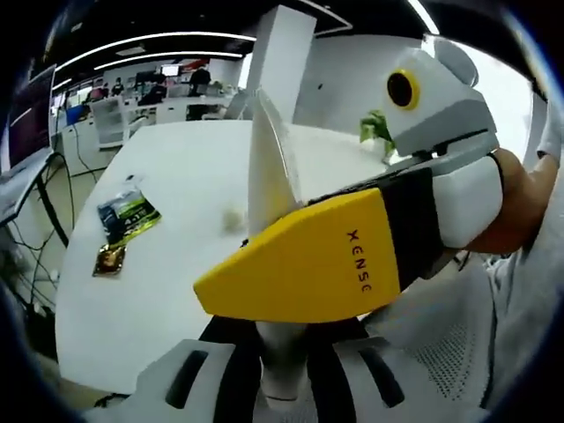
Question: Say whether the spot at (x=291, y=338) sits closer to the lens than the spot at (x=176, y=71) does.
Answer: yep

Question: Which one is less deep in the scene, the spot at (x=316, y=64) or the spot at (x=325, y=269)?
Answer: the spot at (x=325, y=269)

Question: In this picture, how far from the camera is the spot at (x=362, y=174) (metres)?
Answer: 0.675 m

Question: Is the spot at (x=157, y=270) in front of the spot at (x=195, y=148), as seen from the camera?
Answer: yep

Question: How far do you reckon the spot at (x=157, y=270) is from the spot at (x=195, y=148) (metres)?
Answer: 0.479 m

Question: Q: distance between the spot at (x=362, y=174) and the spot at (x=176, y=71) (metres)?
Answer: 5.100 m

